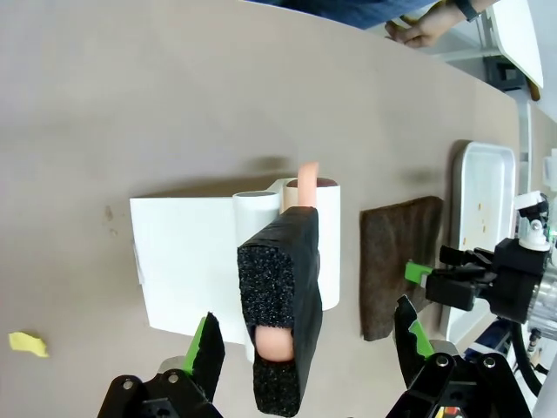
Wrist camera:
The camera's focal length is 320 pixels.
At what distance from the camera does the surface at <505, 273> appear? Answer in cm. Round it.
Roughly 27 cm from the viewpoint.
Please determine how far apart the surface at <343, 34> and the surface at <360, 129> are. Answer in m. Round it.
The distance is about 0.11 m.
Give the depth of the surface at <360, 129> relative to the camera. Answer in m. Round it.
Roughly 0.32 m.
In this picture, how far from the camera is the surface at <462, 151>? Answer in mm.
It's about 427 mm away.
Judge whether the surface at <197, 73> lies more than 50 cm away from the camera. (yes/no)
No
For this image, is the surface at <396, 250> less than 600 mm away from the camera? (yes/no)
Yes
